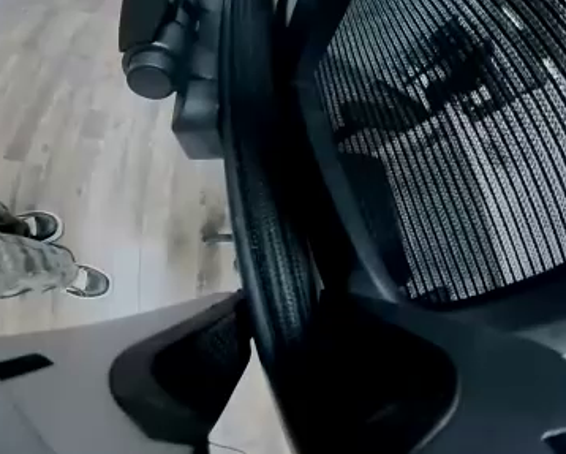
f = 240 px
Q1. Estimate the camera's range to point (x=247, y=383).
A1. Maybe 90.5 centimetres.

Q2. Depth order question: does point (x=75, y=181) come after point (x=215, y=179) going away from the camera?
A2. No.

Q3. Estimate the distance from the camera to point (x=157, y=119).
A3. Maybe 91.8 centimetres.

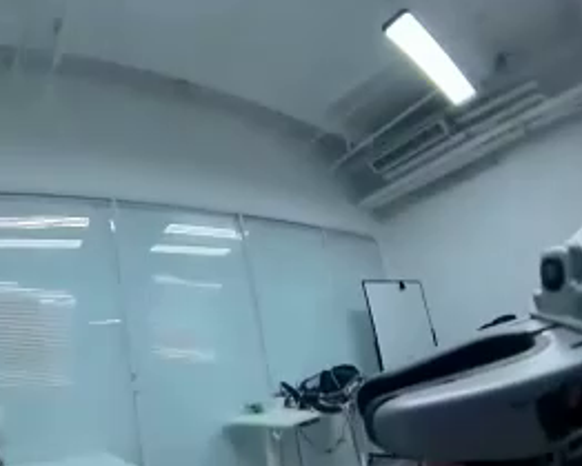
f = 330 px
Q4. Estimate the camera's range to point (x=94, y=176).
A4. Maybe 200.7 centimetres.

Q5. Depth order question: does point (x=332, y=125) come after point (x=156, y=369) going away from the camera?
A5. Yes.

Q6. Estimate the distance from the camera to point (x=338, y=424).
A6. Maybe 248.3 centimetres.

